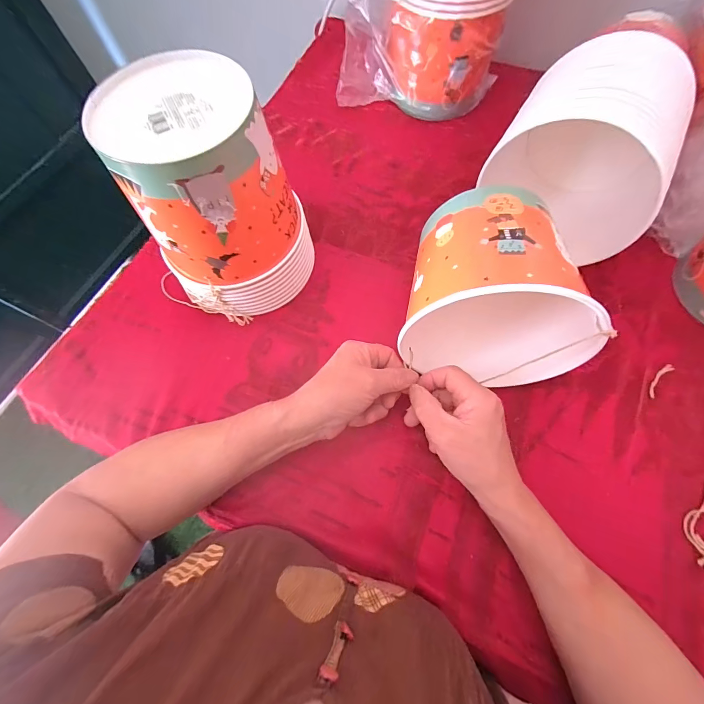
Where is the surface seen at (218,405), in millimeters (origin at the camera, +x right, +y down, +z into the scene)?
(-151, 60, 373)

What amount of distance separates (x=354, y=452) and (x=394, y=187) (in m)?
0.372

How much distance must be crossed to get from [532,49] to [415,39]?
0.362 metres

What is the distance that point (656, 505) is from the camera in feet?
1.035

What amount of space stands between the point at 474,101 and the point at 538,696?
72.1 cm

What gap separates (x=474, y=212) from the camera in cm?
29.2

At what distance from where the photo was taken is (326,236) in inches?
17.67

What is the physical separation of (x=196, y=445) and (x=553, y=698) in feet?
1.135

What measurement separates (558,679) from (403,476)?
0.608ft

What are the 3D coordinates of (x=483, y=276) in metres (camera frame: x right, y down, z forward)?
(0.097, -0.056, 0.244)

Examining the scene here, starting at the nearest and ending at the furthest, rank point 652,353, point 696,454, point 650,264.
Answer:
point 696,454
point 652,353
point 650,264

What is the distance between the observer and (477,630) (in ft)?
0.918

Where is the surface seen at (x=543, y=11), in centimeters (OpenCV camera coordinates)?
(34.3, -60.9, 59.3)

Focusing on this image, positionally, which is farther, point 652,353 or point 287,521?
point 652,353

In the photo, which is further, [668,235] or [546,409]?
[668,235]

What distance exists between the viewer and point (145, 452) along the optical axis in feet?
0.942

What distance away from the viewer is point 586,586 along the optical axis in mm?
242

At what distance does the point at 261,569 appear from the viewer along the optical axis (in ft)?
0.775

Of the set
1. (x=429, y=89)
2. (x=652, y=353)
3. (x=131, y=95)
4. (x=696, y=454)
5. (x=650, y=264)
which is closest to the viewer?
(x=131, y=95)

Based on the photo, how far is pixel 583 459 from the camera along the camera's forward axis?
0.333 m

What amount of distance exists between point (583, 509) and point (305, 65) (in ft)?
2.623

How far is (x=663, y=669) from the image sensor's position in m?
0.222

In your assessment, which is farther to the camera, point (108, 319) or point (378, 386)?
point (108, 319)
